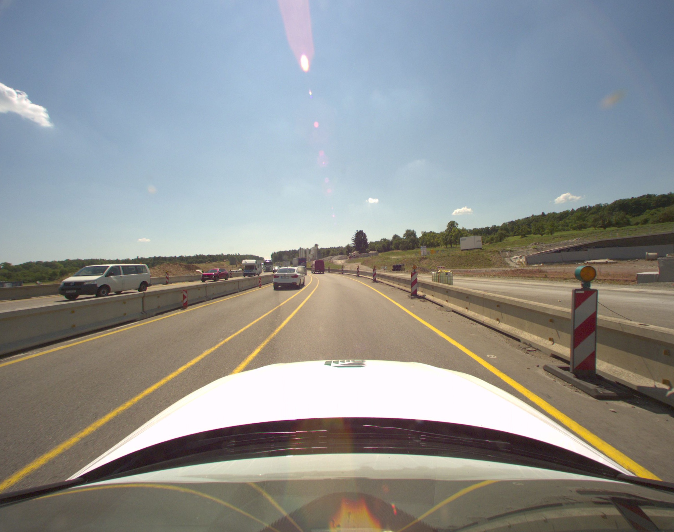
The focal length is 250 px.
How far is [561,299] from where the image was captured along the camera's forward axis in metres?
11.8

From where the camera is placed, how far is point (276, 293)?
14091 millimetres

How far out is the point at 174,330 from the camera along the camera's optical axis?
6.06m

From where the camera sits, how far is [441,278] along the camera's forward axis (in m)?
17.5

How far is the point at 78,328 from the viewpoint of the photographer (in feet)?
18.9

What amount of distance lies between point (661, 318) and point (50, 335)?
16.1m

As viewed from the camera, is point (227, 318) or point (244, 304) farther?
point (244, 304)

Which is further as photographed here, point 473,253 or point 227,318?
point 473,253

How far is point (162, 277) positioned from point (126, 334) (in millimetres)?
25396

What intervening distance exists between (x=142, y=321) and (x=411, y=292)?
9.80 metres

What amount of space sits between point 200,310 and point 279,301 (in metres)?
3.04

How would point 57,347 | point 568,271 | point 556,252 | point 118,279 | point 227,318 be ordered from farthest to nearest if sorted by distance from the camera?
point 556,252 > point 568,271 > point 118,279 > point 227,318 > point 57,347

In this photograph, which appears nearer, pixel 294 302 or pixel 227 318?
pixel 227 318

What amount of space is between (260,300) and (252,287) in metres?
7.92

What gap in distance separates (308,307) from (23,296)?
63.9ft

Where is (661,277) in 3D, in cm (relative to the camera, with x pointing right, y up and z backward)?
(2071, -86, -1634)

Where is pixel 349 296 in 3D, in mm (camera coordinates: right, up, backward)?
(397, -1526, -12130)

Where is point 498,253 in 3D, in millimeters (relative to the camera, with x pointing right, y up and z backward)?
(33131, 2348, -53422)

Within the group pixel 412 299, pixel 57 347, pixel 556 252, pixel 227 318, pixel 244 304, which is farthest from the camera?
pixel 556 252

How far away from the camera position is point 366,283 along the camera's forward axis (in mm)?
21159

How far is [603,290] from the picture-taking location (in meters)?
14.4

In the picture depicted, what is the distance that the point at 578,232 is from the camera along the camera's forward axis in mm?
63264

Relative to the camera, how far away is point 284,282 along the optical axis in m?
15.7
